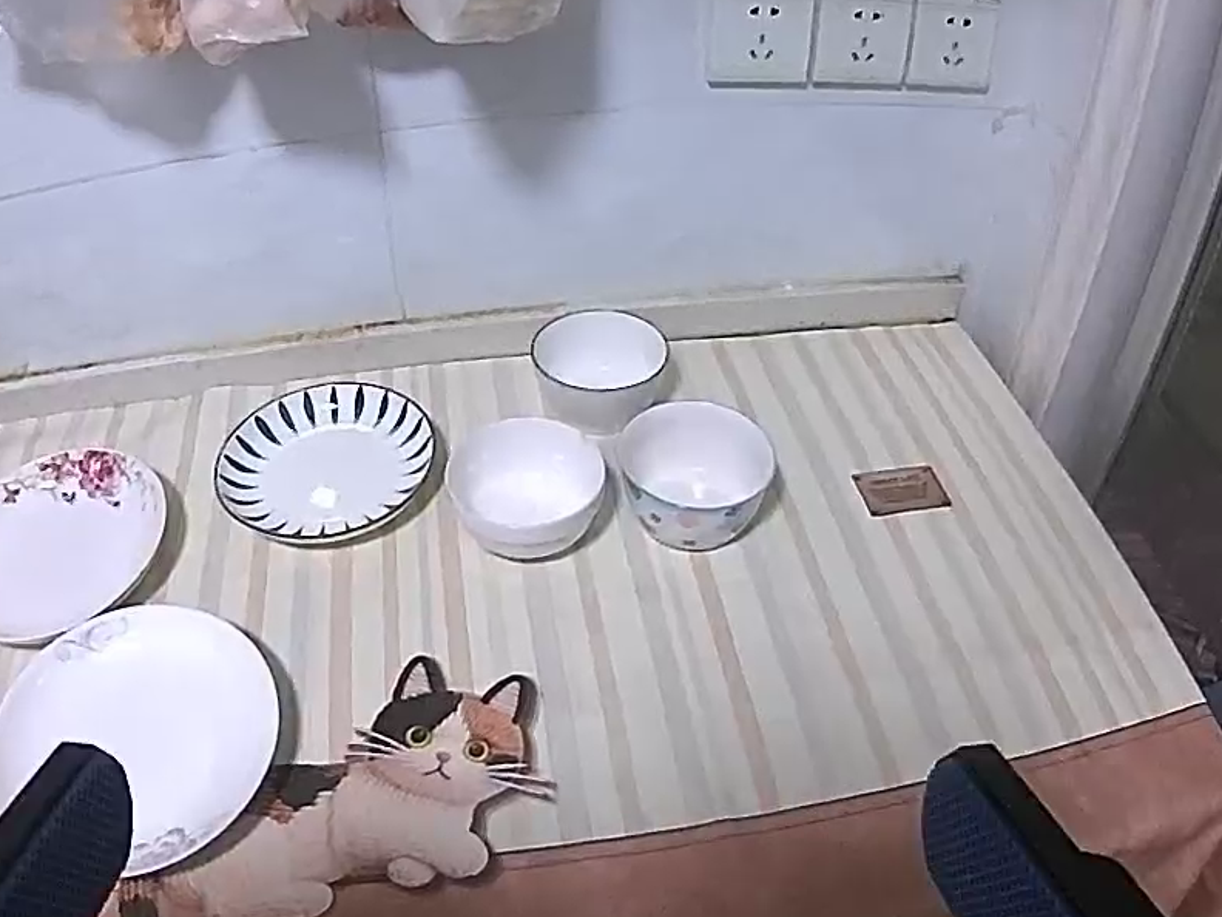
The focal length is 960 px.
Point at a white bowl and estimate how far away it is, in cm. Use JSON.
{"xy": [528, 485], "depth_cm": 74.2}
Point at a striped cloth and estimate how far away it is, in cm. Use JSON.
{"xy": [810, 659], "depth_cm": 62.5}
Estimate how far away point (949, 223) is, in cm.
84.9
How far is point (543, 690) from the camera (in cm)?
62.0
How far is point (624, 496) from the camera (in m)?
0.746
